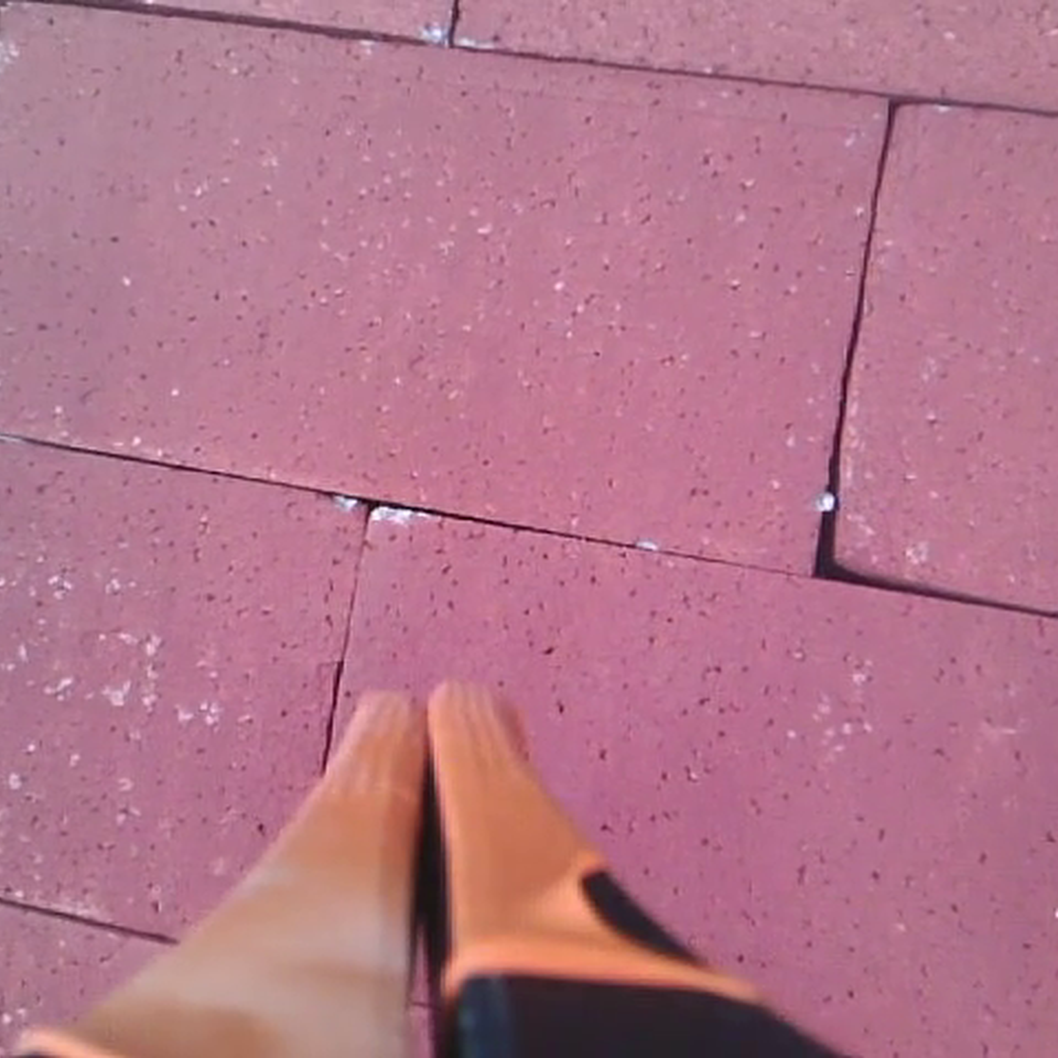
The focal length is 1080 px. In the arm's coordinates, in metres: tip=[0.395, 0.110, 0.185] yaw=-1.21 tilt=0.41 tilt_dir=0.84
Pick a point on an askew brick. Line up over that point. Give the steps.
Askew brick: pixel (36, 671)
Going straight down, the gripper lands at: (541, 616)
Gap right in the picture: about -0.134 m
Gap up in the picture: about -0.020 m
Picture right, in the arm's axes = (cos(yaw), sin(yaw)) = (cos(-1.21), sin(-1.21)) = (0.353, -0.936)
Picture up, in the arm's axes = (-sin(yaw), cos(yaw)) = (0.936, 0.353)
Move = gap right * picture right + gap up * picture up = -0.134 * (0.353, -0.936) + (-0.020) * (0.936, 0.353) = (-0.066, 0.118) m
Goal = tip + move = (0.395, 0.110) + (-0.066, 0.118) = (0.329, 0.228) m
Distance to move = sqrt((-0.066)^2 + 0.118^2) = 0.135 m
Lined up already (within 0.02 m)? 0.135 >= 0.02, so no
